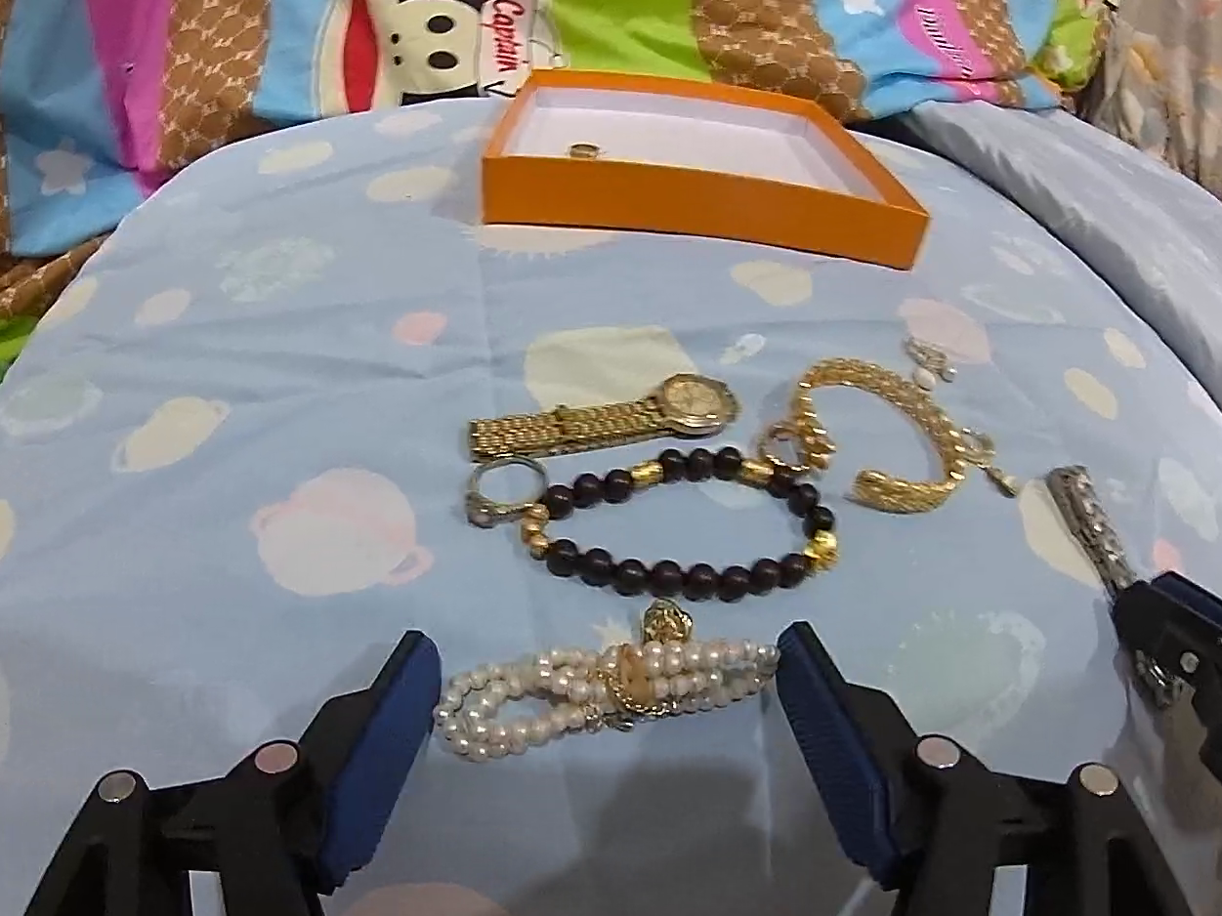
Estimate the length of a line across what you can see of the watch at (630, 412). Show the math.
True span ~ 8.0 cm
Edges: (469, 432), (736, 400)
Span in pixels = sqrt((736 - 469)**2 + (432 - 400)**2) = 269 px
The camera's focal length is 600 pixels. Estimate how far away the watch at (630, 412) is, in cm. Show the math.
Distance = focal length * true span / span in pixels = 600 * 8.0 / 269 = 17.8 cm
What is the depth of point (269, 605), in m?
0.128
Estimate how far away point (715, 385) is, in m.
0.183
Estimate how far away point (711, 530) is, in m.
0.152
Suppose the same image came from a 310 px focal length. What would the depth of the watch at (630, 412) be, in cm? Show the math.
Distance = focal length * true span / span in pixels = 310 * 8.0 / 269 = 9.2 cm
